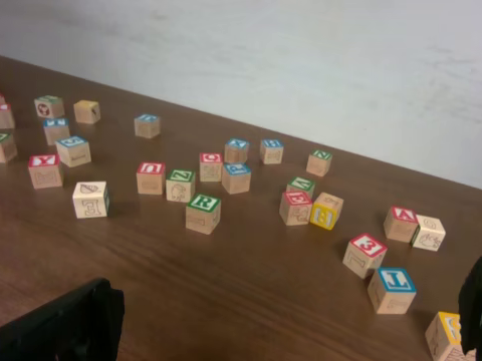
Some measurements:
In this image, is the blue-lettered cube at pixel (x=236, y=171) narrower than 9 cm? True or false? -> true
